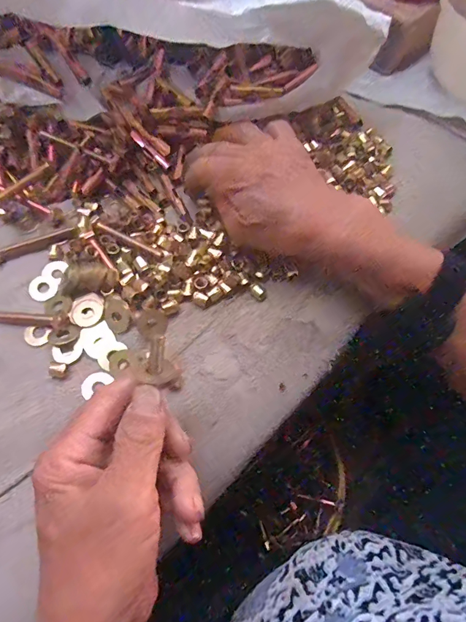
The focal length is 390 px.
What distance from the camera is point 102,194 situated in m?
0.322

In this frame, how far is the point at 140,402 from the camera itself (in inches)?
7.45

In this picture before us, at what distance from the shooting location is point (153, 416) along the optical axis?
18.6cm

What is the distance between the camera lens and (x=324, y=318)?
281mm

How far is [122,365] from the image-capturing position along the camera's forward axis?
0.851ft

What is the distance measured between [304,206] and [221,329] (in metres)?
0.101

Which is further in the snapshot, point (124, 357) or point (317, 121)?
point (317, 121)

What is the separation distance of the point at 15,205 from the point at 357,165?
0.282 meters

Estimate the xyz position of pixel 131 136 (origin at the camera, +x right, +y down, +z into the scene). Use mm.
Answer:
(-87, -150, 334)

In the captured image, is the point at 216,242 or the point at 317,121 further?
the point at 317,121

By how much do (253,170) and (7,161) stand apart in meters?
0.213

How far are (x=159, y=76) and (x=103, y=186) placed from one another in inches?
4.91

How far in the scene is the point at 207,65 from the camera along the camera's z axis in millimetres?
362

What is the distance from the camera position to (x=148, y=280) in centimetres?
27.7

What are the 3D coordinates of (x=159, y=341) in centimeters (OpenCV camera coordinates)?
(-5.0, 2.1, 26.4)

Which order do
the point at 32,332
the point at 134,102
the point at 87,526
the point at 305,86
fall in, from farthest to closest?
the point at 134,102
the point at 305,86
the point at 32,332
the point at 87,526

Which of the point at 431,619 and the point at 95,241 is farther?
the point at 95,241

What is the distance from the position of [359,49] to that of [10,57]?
0.296 metres

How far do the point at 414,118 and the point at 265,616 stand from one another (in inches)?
16.94

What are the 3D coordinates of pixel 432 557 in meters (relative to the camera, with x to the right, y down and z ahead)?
(0.146, 0.180, 0.284)

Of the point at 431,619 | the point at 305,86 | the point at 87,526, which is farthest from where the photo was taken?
the point at 305,86

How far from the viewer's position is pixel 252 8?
0.855 ft

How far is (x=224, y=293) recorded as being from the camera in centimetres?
28.4
